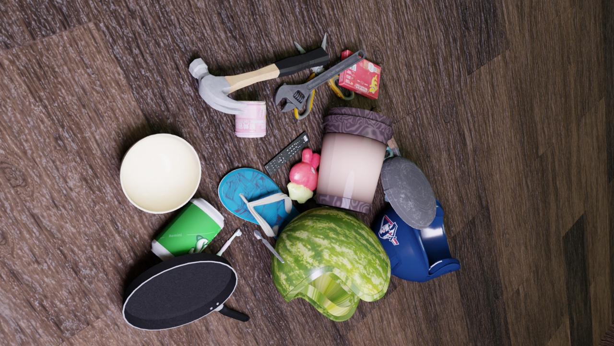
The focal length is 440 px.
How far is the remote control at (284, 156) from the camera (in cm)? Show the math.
Edge pixels: (266, 171), (308, 135)
Physical span across the view ≈ 13.1 cm
Span in the image = √((308 − 266)² + (171 − 135)²) = 55 px
Depth = focal length × physical span ÷ span in the image = 440 × 13.1 ÷ 55 = 104.8 cm
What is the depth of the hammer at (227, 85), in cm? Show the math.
Edge pixels: (190, 72), (328, 61)
Physical span across the view ≈ 29.8 cm
Span in the image = √((328 − 190)² + (72 − 61)²) = 138 px
Depth = focal length × physical span ÷ span in the image = 440 × 29.8 ÷ 138 = 95.0 cm
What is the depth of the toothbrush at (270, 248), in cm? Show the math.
Edge pixels: (253, 230), (283, 263)
Physical span across the view ≈ 9.5 cm
Span in the image = √((283 − 253)² + (263 − 230)²) = 45 px
Depth = focal length × physical span ÷ span in the image = 440 × 9.5 ÷ 45 = 92.9 cm
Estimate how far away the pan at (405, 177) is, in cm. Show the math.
Edge pixels: (391, 137), (424, 228)
Physical span across the view ≈ 25.0 cm
Span in the image = √((424 − 391)² + (228 − 137)²) = 97 px
Depth = focal length × physical span ÷ span in the image = 440 × 25.0 ÷ 97 = 113.4 cm
